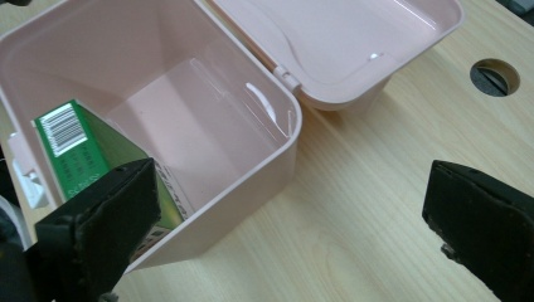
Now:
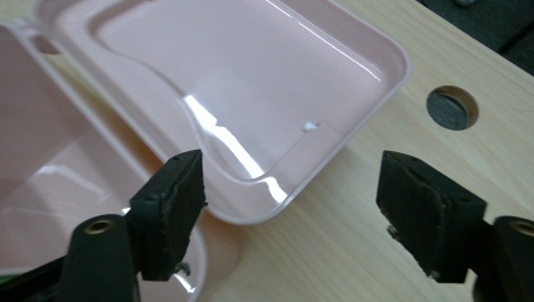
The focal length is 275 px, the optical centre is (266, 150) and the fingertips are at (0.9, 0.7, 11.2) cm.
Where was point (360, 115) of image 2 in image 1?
[416, 52]
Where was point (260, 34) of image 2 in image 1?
out of view
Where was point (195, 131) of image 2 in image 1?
[289, 48]
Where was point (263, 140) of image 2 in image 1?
[336, 62]
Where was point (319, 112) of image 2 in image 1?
[381, 47]
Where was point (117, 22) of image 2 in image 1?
out of view
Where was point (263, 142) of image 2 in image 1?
[336, 64]
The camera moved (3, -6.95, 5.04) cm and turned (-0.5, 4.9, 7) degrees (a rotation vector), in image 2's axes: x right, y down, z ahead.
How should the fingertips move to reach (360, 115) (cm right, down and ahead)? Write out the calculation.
Match in image 1: (416, 52)
Lens distortion: small
With the camera's turn undone = (416, 52) rotated by (0.5, -4.9, -7) degrees = (375, 38)
Shift in y = 38 - 115 = -77 px
Pixels from centre = 38 - 150 = -112 px
Depth = (focal length * move down - pixels from centre * move ahead) / shift = (275 * (-6.95) - (-112) * 5.04) / (-77) = (-1911.25 - (-564.48)) / (-77) = -1346.77 / (-77) = 17.5 cm
Right of the camera = (x - centre x) * depth / focal length = (360 - 266) * 17.5 / 275 = 6.0 cm
Down from the camera = (y - centre y) * depth / focal length = (115 - 150) * 17.5 / 275 = -2.2 cm
Offset = (right, down, depth) - fingertips = (6.0, -2.2, 17.5) - (0.9, 0.7, 11.2) = (5.1, -2.9, 6.3) cm
Would closing now pinch that exact spot? no
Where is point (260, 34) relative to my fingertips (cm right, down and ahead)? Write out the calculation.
Match in image 1: out of view, so can't triangulate
Depth by eye ≈ 19.9 cm
Right of the camera = (x - centre x) * depth / focal length = (260 - 266) * 19.9 / 275 = -0.4 cm
Down from the camera = (y - centre y) * depth / focal length = (34 - 150) * 19.9 / 275 = -8.4 cm
Offset = (right, down, depth) - fingertips = (-0.4, -8.4, 19.9) - (0.9, 0.7, 11.2) = (-1.3, -9.1, 8.7) cm
Would closing now pinch that exact spot? no
